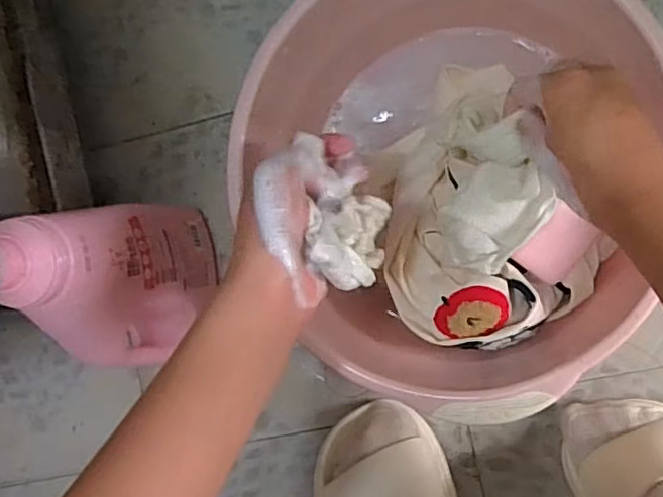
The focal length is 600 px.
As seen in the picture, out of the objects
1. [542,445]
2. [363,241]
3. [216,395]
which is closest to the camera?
[216,395]

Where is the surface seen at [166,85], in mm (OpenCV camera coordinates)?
(-150, -150, 598)

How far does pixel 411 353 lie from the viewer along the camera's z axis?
17.55 inches

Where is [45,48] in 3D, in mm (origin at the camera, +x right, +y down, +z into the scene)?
(-239, -168, 564)

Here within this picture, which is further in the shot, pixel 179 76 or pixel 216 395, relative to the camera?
pixel 179 76

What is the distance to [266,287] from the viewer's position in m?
0.32

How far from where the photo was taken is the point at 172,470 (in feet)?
0.90

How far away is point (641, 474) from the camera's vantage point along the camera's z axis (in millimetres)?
427

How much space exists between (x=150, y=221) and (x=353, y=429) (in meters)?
0.24

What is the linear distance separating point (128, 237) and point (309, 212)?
0.606ft

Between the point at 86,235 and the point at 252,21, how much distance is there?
0.26 meters

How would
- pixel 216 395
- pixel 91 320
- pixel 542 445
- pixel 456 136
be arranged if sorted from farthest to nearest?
pixel 542 445
pixel 91 320
pixel 456 136
pixel 216 395

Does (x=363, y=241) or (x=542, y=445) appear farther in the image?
(x=542, y=445)

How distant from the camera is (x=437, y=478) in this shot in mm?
465

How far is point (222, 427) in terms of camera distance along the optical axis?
0.948 feet

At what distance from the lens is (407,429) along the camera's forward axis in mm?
495

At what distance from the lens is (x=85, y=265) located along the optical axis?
42.5cm

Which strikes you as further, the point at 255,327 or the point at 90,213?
the point at 90,213

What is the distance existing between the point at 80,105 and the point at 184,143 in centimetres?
10.4

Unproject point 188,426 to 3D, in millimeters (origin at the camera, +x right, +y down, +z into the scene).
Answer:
(-64, 83, 282)

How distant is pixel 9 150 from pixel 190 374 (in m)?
0.31

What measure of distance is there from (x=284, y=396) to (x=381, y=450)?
12.9 cm

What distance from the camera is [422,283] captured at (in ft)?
1.39
